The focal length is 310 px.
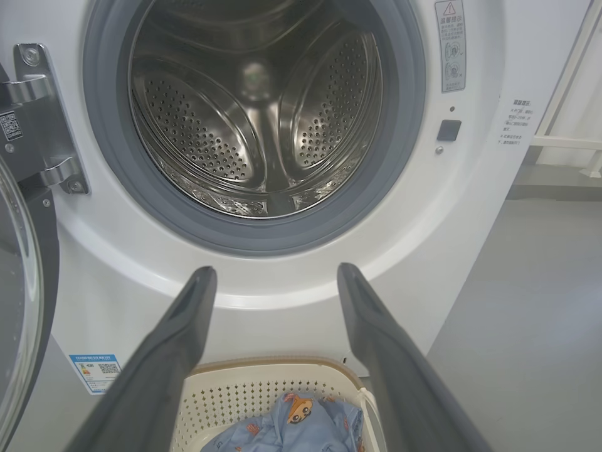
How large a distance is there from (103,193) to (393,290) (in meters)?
0.372

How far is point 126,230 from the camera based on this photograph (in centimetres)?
33.8

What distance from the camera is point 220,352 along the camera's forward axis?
1.468 ft

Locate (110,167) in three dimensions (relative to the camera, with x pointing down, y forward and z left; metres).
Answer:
(-0.057, 0.296, 0.190)

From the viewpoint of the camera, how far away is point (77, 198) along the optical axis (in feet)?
1.001

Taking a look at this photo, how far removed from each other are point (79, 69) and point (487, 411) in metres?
0.735

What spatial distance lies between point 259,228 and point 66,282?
236mm

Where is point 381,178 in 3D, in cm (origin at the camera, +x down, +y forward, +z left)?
(-5.3, 35.1, -9.0)

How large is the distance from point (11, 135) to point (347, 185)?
0.322m

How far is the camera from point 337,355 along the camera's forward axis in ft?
1.633

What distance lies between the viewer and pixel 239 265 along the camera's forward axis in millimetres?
392

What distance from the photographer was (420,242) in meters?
0.389

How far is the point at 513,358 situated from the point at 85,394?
0.796m

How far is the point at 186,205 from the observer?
354mm

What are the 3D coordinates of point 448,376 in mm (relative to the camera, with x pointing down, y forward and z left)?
(277, 586, -272)

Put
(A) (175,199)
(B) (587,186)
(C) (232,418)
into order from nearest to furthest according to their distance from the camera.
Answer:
(A) (175,199)
(C) (232,418)
(B) (587,186)

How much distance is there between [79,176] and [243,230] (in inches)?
7.18

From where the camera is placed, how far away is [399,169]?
0.347 meters

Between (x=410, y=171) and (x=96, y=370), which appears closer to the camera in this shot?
(x=410, y=171)

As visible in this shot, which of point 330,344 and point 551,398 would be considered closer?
point 330,344

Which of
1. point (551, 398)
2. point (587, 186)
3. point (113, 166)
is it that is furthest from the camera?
point (587, 186)

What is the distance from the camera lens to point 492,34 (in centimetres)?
27.4

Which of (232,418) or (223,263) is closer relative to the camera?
(223,263)
